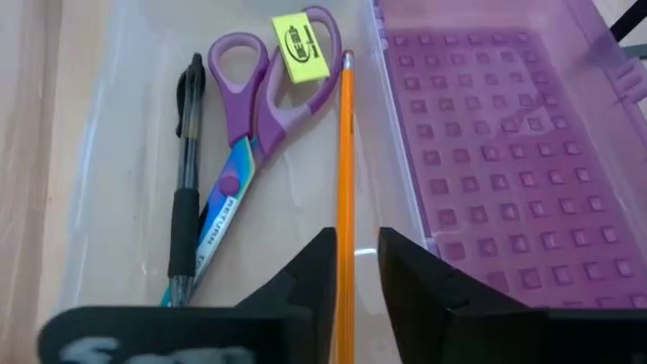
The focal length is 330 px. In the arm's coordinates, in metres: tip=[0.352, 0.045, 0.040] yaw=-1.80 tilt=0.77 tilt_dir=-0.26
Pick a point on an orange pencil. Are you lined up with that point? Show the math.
Orange pencil: at (347, 95)
Going straight down, the gripper lands at: (344, 263)
Error right in the image ≈ 0.002 m
Error up in the image ≈ 0.085 m
Image right, in the arm's axes = (cos(yaw), sin(yaw)) = (cos(-1.80), sin(-1.80)) = (-0.227, -0.974)
Image up, in the arm's axes = (-sin(yaw), cos(yaw)) = (0.974, -0.227)
Move = error right · image right + error up · image up = 0.002 · (-0.227, -0.974) + 0.085 · (0.974, -0.227) = (0.082, -0.021) m
Target = tip + move = (0.352, 0.045) + (0.082, -0.021) = (0.434, 0.024) m
Length of the move = √(0.082² + (-0.021)²) = 0.085 m
Lined up (within 0.02 m)? 0.085 ≥ 0.02, so no
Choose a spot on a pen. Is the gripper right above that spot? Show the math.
Pen: at (185, 218)
Going straight down, the gripper lands at: (344, 263)
Error right in the image ≈ -0.070 m
Error up in the image ≈ 0.015 m
Image right, in the arm's axes = (cos(yaw), sin(yaw)) = (cos(-1.80), sin(-1.80)) = (-0.227, -0.974)
Image up, in the arm's axes = (-sin(yaw), cos(yaw)) = (0.974, -0.227)
Move = error right · image right + error up · image up = -0.070 · (-0.227, -0.974) + 0.015 · (0.974, -0.227) = (0.030, 0.065) m
Target = tip + move = (0.352, 0.045) + (0.030, 0.065) = (0.382, 0.110) m
Length of the move = √(0.030² + 0.065²) = 0.072 m
Lined up (within 0.02 m)? 0.072 ≥ 0.02, so no
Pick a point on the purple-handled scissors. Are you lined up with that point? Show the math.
Purple-handled scissors: at (253, 146)
Going straight down, the gripper lands at: (344, 263)
Error right in the image ≈ -0.045 m
Error up in the image ≈ 0.054 m
Image right, in the arm's axes = (cos(yaw), sin(yaw)) = (cos(-1.80), sin(-1.80)) = (-0.227, -0.974)
Image up, in the arm's axes = (-sin(yaw), cos(yaw)) = (0.974, -0.227)
Move = error right · image right + error up · image up = -0.045 · (-0.227, -0.974) + 0.054 · (0.974, -0.227) = (0.063, 0.032) m
Target = tip + move = (0.352, 0.045) + (0.063, 0.032) = (0.415, 0.077) m
Length of the move = √(0.063² + 0.032²) = 0.071 m
Lined up (within 0.02 m)? 0.071 ≥ 0.02, so no
